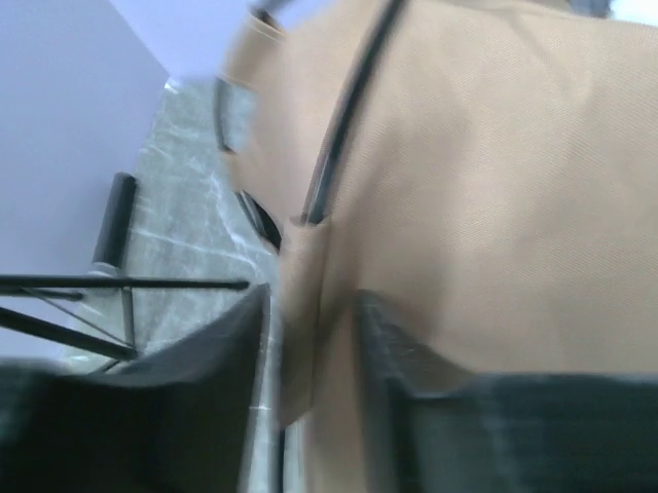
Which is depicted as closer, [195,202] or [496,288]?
[496,288]

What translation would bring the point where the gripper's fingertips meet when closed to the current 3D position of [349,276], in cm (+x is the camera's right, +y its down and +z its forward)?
(1.4, -0.7, 0.2)

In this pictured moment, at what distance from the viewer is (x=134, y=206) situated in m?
0.71

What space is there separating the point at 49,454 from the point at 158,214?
69.6 cm

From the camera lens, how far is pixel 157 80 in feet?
2.74

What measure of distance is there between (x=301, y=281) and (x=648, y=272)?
120mm

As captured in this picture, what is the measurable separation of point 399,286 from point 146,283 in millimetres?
392

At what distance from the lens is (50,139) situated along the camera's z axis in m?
0.63

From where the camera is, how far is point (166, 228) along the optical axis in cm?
66.6

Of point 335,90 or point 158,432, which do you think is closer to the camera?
point 158,432

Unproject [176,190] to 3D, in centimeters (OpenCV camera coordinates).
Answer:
(-26.4, -10.2, 70.0)

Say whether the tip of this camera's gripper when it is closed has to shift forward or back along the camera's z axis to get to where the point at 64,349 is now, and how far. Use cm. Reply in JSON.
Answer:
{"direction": "forward", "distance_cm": 46.5}

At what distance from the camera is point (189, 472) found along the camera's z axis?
0.280 ft

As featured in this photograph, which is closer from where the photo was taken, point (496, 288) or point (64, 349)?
point (496, 288)

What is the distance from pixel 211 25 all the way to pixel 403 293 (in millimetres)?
772

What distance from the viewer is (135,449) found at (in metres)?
0.07

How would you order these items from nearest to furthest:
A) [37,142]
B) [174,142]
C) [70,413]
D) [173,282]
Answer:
[70,413] < [173,282] < [37,142] < [174,142]

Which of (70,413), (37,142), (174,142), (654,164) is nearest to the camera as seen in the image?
(70,413)

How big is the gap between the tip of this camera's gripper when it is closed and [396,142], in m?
0.07

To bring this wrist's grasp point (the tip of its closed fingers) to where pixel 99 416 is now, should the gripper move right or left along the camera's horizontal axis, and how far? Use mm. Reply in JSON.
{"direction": "left", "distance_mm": 25}

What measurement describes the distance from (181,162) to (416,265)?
0.67 metres

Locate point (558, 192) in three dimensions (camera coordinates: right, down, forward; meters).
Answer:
(0.085, -0.021, 0.146)

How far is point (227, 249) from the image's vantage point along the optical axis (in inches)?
23.82

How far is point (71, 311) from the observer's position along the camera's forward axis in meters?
0.62

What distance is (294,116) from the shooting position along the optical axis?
17.0 centimetres

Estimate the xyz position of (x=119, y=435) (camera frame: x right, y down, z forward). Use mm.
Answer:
(-32, 28, 60)
